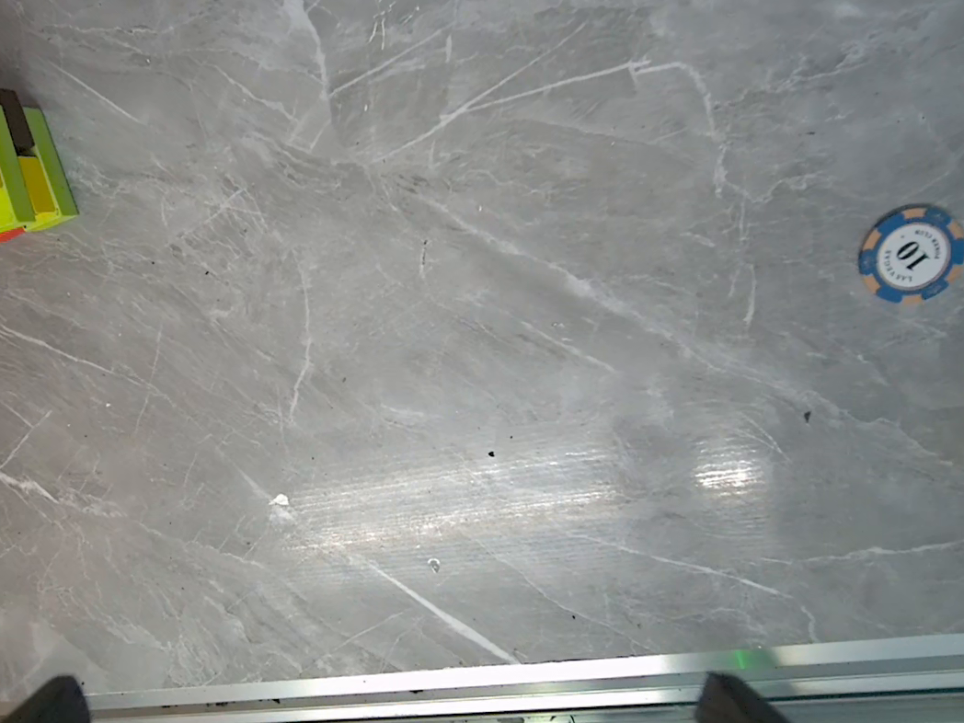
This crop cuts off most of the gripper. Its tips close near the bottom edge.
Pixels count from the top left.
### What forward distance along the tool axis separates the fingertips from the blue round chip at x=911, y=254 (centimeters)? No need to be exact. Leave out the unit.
20

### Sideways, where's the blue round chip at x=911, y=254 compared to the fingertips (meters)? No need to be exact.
right by 0.24

